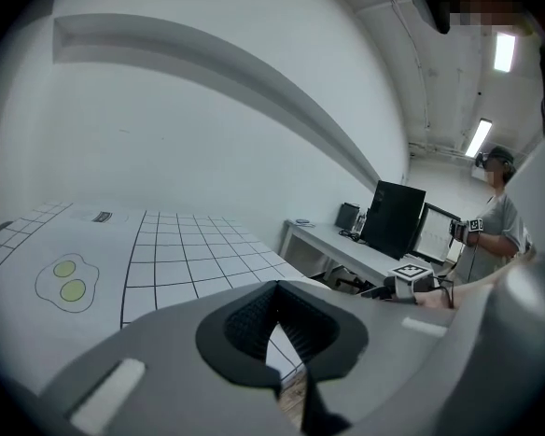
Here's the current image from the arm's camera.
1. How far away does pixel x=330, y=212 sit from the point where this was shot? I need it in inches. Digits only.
50.3
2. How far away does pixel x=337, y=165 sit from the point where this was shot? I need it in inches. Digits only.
43.0
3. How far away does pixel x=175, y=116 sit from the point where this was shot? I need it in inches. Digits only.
16.9
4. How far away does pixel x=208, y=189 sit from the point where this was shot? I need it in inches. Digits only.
24.4
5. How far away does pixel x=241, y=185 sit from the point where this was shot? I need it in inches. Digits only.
27.8
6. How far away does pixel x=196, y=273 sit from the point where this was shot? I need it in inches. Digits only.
10.0
